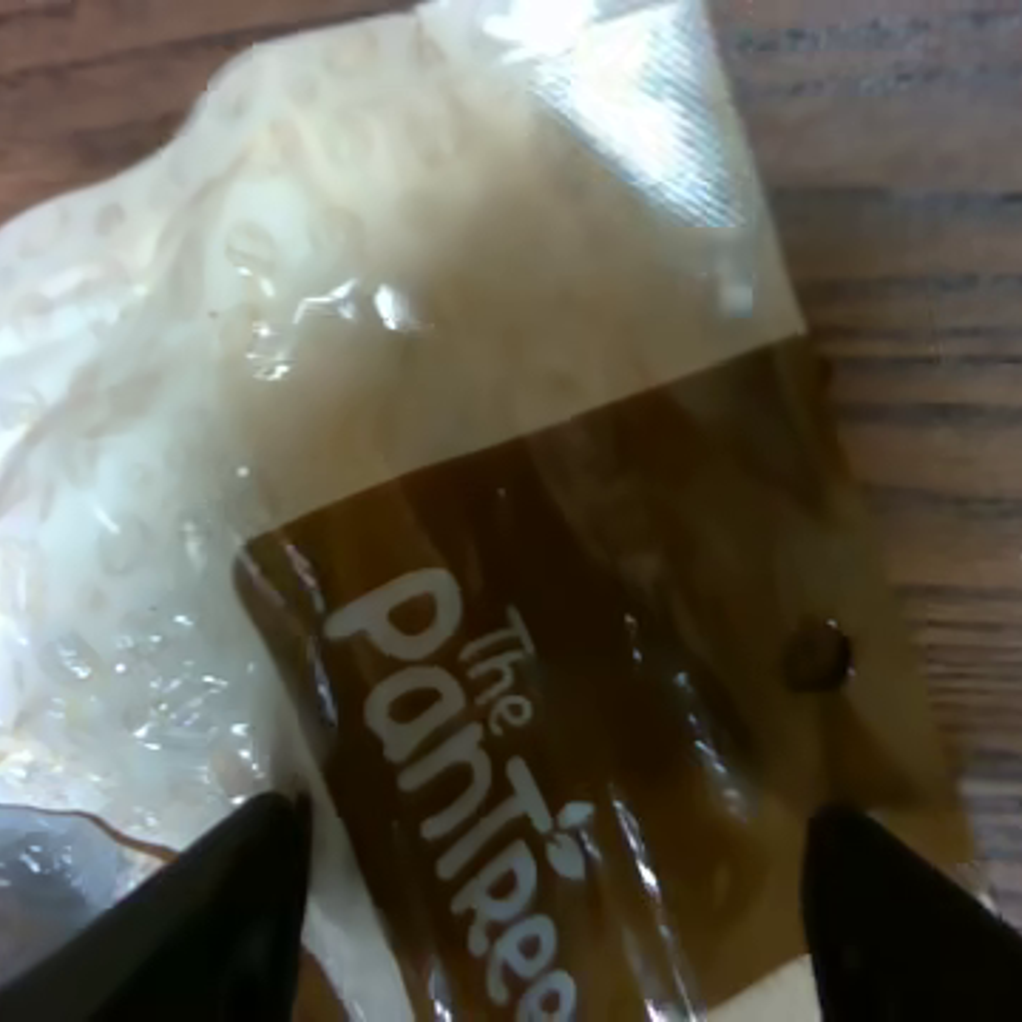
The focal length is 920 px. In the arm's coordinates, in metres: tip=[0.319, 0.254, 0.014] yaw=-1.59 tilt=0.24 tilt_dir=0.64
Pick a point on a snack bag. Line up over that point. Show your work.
Snack bag: at (373, 526)
Where the gripper would land: (564, 830)
Error right in the image ≈ -0.021 m
Error up in the image ≈ 0.032 m
Image right, in the arm's axes = (cos(yaw), sin(yaw)) = (cos(-1.59), sin(-1.59)) = (-0.019, -1.000)
Image up, in the arm's axes = (-sin(yaw), cos(yaw)) = (1.000, -0.019)
Move = error right × image right + error up × image up = -0.021 × (-0.019, -1.000) + 0.032 × (1.000, -0.019) = (0.032, 0.020) m
New position = tip + move = (0.319, 0.254) + (0.032, 0.020) = (0.351, 0.274) m
Distance to move = √(0.032² + 0.020²) = 0.038 m
Lined up already (within 0.02 m)? 0.038 ≥ 0.02, so no
